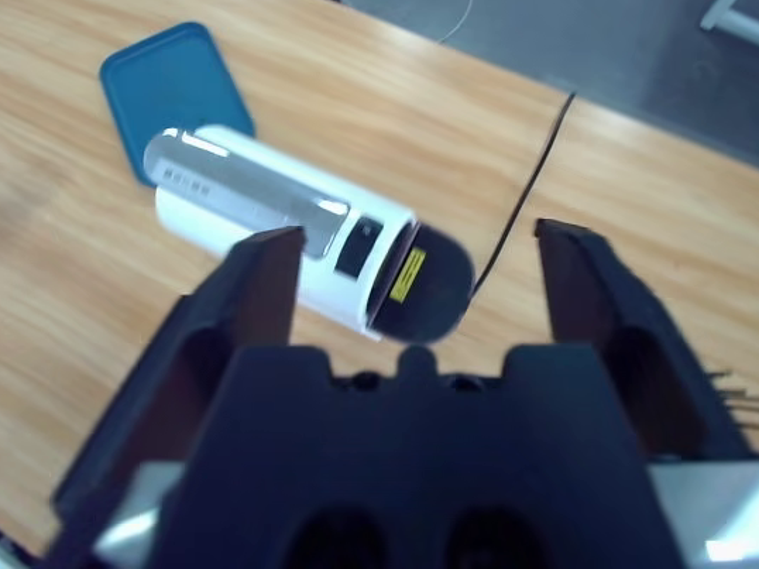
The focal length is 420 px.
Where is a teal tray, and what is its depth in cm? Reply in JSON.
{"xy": [172, 82], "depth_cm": 60.3}
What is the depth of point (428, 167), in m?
0.567
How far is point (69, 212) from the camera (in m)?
0.552
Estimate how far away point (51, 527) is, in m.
0.450
